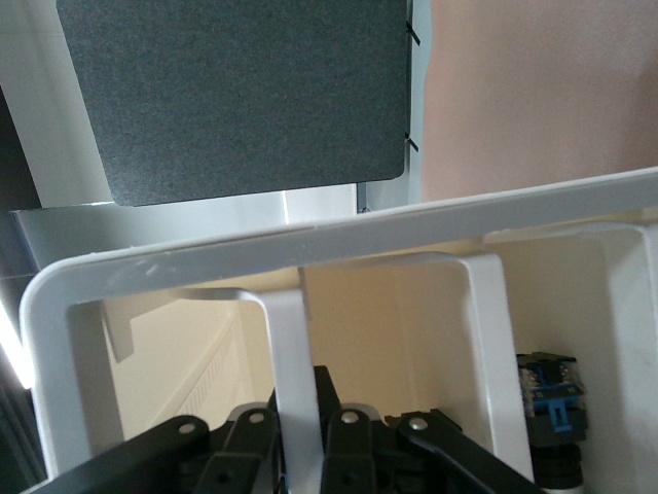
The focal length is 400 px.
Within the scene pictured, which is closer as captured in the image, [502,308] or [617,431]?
[502,308]

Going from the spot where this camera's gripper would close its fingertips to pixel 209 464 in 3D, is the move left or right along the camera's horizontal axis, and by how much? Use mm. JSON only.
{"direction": "left", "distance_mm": 18}

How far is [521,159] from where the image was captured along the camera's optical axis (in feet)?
1.173

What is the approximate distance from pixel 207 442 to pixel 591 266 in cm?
16.6

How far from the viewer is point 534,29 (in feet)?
1.055

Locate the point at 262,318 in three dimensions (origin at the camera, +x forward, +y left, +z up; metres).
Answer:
(0.398, 0.069, -0.067)

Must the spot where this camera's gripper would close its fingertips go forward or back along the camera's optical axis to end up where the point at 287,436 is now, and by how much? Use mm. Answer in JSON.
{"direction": "back", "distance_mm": 44}

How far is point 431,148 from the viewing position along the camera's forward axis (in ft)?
1.811

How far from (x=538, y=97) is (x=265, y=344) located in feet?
1.096

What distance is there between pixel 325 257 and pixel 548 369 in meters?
0.148

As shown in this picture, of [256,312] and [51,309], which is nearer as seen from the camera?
[51,309]

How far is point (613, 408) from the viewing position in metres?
0.175

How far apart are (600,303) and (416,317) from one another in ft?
0.288

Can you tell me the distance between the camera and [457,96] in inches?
18.22

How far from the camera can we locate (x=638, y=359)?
6.11 inches

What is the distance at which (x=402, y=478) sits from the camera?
4.20 inches

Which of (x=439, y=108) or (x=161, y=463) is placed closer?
(x=161, y=463)

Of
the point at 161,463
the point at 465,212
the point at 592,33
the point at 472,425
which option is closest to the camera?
the point at 161,463

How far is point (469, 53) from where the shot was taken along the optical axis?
0.423 m

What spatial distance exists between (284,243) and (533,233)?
0.311ft

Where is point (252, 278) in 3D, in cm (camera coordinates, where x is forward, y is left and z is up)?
(12.4, 2.5, -0.8)

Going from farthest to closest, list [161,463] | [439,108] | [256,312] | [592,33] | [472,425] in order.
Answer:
[439,108], [256,312], [592,33], [472,425], [161,463]

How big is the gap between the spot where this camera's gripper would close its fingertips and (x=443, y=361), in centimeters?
6.6

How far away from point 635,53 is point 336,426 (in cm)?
27.8

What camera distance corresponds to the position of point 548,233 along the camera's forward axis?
157mm

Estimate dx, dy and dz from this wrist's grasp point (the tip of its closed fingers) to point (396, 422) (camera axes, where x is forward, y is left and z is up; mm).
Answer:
(34, -42, -23)

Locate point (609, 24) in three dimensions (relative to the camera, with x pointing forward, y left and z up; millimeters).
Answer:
(254, -178, 146)
